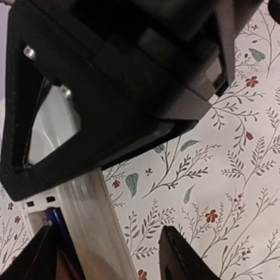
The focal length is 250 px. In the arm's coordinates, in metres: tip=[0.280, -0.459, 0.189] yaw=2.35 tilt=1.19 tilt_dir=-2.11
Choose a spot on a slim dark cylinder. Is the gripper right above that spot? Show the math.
Slim dark cylinder: pixel (59, 227)
Where the gripper would land: (109, 239)
Gap right in the picture ~ -0.016 m
Gap up in the picture ~ 0.003 m
Picture right, in the arm's axes = (cos(yaw), sin(yaw)) = (cos(2.35), sin(2.35)) = (-0.703, 0.711)
Picture up, in the arm's axes = (-sin(yaw), cos(yaw)) = (-0.711, -0.703)
Move = gap right * picture right + gap up * picture up = -0.016 * (-0.703, 0.711) + 0.003 * (-0.711, -0.703) = (0.009, -0.013) m
Target = tip + move = (0.280, -0.459) + (0.009, -0.013) = (0.289, -0.472) m
Length of the move = sqrt(0.009**2 + (-0.013)**2) = 0.016 m
Lined up (within 0.02 m)? 0.016 < 0.02, so yes
